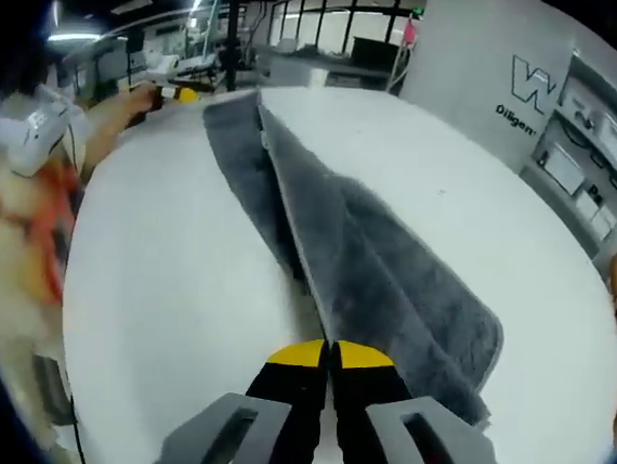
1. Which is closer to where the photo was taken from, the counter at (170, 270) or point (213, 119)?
The counter at (170, 270) is in front.
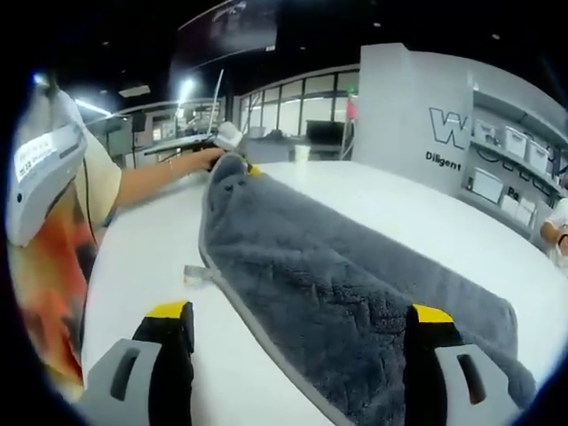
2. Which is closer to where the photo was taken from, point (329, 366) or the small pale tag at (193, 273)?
Point (329, 366) is in front.
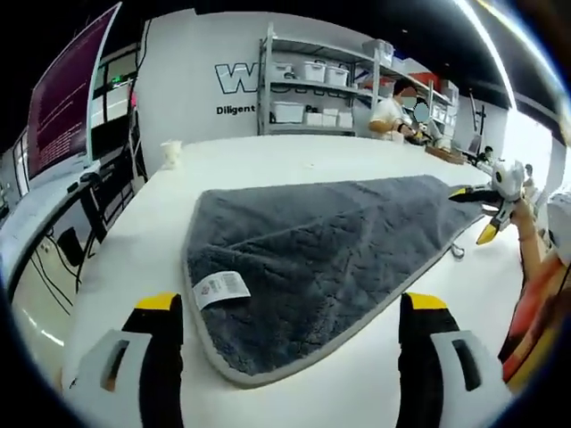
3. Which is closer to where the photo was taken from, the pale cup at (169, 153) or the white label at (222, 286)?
The white label is in front.
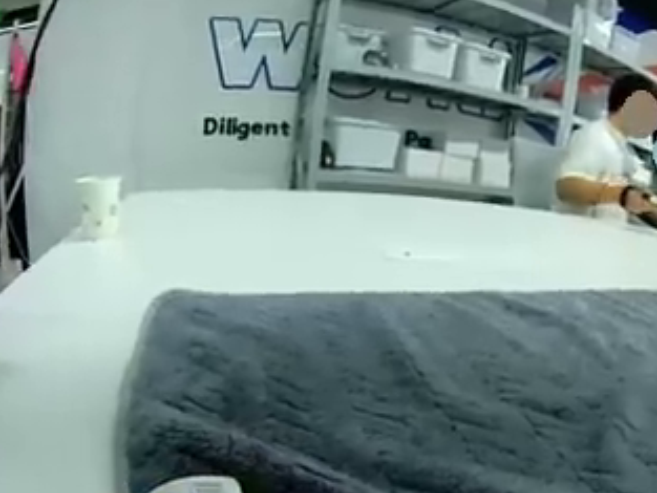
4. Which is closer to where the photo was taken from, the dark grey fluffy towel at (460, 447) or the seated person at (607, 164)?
The dark grey fluffy towel is in front.
